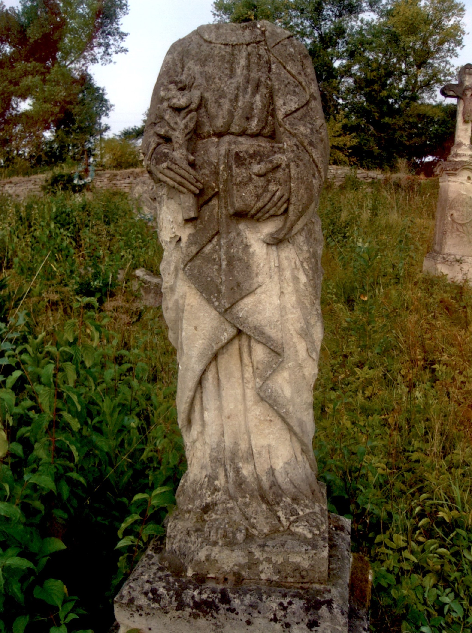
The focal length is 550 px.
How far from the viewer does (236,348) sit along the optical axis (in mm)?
2152

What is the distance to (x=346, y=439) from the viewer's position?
3.98 meters

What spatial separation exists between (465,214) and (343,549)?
20.5ft

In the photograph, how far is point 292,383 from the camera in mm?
2137

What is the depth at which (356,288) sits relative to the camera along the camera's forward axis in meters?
6.40

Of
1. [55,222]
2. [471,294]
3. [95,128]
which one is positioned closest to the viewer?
[471,294]

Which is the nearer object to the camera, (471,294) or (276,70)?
(276,70)

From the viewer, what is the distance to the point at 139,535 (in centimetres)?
250

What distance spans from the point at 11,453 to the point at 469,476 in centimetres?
293

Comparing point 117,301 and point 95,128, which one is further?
point 95,128

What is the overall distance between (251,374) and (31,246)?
607 centimetres

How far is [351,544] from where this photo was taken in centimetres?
307

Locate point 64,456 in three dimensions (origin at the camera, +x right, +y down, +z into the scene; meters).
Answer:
(-1.01, 0.82, 3.23)

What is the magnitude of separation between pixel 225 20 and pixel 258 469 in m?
24.4

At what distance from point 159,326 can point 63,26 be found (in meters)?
14.9

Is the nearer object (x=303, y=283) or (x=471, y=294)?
(x=303, y=283)

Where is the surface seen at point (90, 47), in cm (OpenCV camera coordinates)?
(-454, -841, 1711)

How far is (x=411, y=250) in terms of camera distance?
7098mm

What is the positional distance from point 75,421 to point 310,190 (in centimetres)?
161

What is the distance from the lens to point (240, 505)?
7.26ft

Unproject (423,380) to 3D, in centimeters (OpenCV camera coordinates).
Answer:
(168, 57, 489)

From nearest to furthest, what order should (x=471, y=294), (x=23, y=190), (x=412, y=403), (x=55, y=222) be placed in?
(x=412, y=403)
(x=471, y=294)
(x=55, y=222)
(x=23, y=190)

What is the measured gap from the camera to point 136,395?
3.89m
